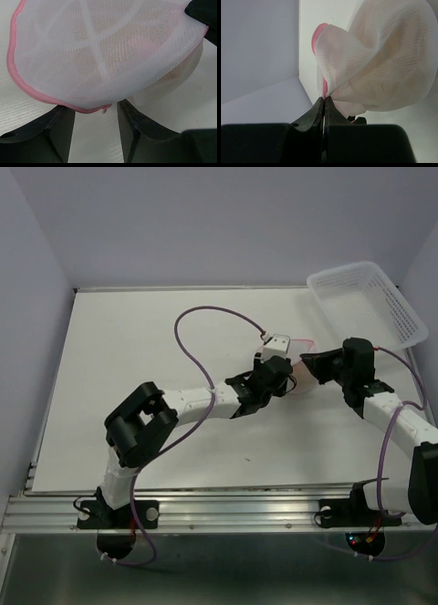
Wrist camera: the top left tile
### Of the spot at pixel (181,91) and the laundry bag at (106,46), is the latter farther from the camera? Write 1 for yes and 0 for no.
0

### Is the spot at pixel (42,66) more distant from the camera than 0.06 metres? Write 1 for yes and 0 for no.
1

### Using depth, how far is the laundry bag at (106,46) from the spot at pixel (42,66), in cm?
4.8

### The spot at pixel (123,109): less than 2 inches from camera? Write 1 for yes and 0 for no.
0

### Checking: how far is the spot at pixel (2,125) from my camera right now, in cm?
21.1

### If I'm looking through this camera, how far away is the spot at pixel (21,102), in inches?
8.6

